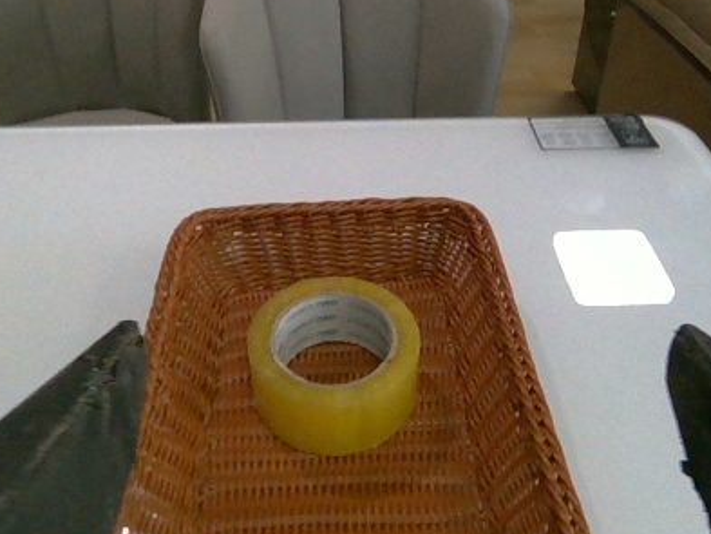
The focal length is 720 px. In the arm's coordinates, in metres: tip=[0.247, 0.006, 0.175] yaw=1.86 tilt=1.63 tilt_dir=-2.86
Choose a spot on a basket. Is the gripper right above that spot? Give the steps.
Basket: pixel (196, 466)
Going straight down, the gripper lands: below the picture
Offset right in the picture ≈ -0.109 m
Offset up in the picture ≈ 0.231 m
Picture right, in the arm's axes = (cos(yaw), sin(yaw)) = (cos(1.86), sin(1.86)) = (-0.285, 0.958)
Picture up, in the arm's axes = (-sin(yaw), cos(yaw)) = (-0.958, -0.285)
Move = offset right × picture right + offset up × picture up = -0.109 × (-0.285, 0.958) + 0.231 × (-0.958, -0.285) = (-0.190, -0.170) m
Target = tip + move = (0.247, 0.006) + (-0.190, -0.170) = (0.057, -0.164) m
Length of the move = √((-0.190)² + (-0.170)²) = 0.255 m
Lined up (within 0.02 m)? 0.255 ≥ 0.02, so no
